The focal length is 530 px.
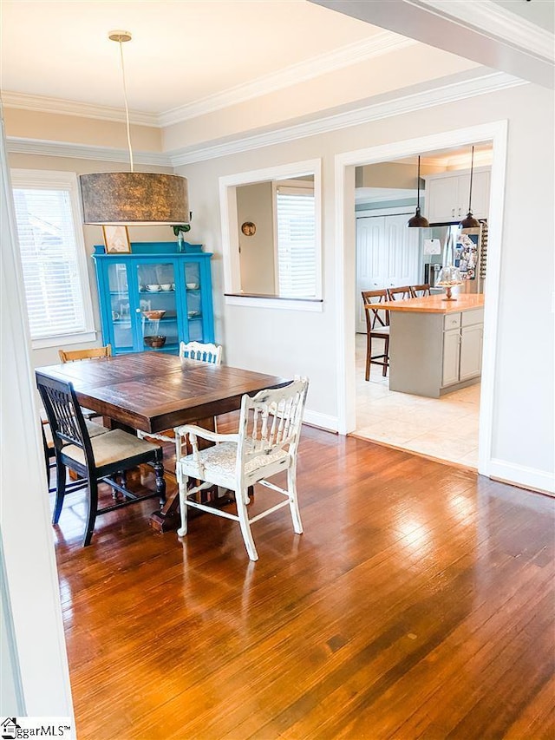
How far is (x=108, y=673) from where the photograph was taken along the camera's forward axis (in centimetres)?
199

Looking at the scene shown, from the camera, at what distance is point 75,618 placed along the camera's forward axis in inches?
90.1

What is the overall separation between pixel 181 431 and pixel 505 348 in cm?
208

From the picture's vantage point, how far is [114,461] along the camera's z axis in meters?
2.94

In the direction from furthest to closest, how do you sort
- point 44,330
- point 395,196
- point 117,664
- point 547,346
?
point 395,196 > point 44,330 > point 547,346 > point 117,664

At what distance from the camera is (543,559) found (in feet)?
8.64

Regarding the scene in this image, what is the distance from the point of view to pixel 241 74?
3.85 meters

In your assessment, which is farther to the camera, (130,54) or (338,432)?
(338,432)

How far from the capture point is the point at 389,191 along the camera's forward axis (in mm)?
7891

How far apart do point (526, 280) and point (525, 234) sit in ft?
0.89

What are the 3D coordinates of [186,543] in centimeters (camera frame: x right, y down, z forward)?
(-49, 94, 288)

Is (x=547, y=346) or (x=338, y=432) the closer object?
(x=547, y=346)

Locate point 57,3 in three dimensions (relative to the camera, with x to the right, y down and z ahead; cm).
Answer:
(-110, -183, 265)

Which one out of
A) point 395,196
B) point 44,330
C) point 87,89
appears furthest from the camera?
point 395,196

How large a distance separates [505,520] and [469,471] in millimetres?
692

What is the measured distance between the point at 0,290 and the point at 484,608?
2.29 meters

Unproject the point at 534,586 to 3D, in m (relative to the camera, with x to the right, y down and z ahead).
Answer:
(1.18, 0.99, 2.43)

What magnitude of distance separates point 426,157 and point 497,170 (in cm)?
464

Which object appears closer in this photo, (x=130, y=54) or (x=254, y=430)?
(x=254, y=430)

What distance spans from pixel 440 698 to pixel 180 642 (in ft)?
3.30

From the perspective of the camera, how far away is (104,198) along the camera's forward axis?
2871 millimetres

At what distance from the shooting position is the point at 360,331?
937cm

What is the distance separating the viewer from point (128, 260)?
5.08m
